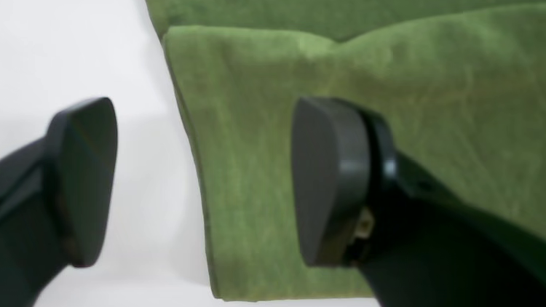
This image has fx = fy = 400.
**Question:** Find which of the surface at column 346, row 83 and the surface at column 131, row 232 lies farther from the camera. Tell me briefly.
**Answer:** Probably the surface at column 131, row 232.

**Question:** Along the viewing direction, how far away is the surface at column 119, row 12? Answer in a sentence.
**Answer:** The depth is 8.0 inches.

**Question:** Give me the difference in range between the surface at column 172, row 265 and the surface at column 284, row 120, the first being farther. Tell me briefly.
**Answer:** Around 1.8 inches, I think.

